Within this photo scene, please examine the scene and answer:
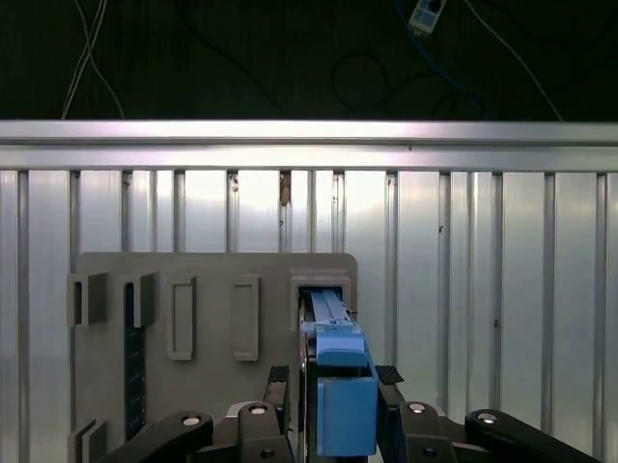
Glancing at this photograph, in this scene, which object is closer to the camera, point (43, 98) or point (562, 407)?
point (562, 407)

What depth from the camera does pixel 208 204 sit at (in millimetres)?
288

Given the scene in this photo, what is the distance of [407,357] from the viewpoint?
287mm

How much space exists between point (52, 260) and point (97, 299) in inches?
2.20

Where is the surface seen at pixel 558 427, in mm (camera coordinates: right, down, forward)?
(190, 145, 285)

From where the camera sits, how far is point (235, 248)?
28.9 cm

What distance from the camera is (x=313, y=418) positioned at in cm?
13.0

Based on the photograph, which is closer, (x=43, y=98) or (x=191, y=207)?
(x=191, y=207)

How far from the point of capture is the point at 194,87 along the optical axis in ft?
3.660

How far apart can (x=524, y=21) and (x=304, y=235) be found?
120.9 cm

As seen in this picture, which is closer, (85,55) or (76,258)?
(76,258)

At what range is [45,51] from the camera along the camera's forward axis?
112.2 cm

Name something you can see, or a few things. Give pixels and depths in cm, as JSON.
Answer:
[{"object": "disk", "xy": [344, 390], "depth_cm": 12.8}]

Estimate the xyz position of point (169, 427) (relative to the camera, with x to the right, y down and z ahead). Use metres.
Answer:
(-0.037, 0.052, 0.102)

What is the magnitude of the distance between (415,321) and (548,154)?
0.525ft

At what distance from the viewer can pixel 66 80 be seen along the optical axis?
44.14 inches

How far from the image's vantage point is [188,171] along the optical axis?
28.8 centimetres

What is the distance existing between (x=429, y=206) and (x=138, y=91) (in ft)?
3.590
